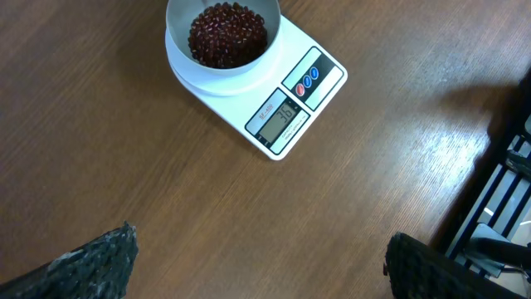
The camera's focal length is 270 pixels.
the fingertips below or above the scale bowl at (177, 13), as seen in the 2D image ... below
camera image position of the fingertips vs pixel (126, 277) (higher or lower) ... higher
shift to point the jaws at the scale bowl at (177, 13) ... 9.7 cm left, 7.7 cm up
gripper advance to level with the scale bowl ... 26.0 cm
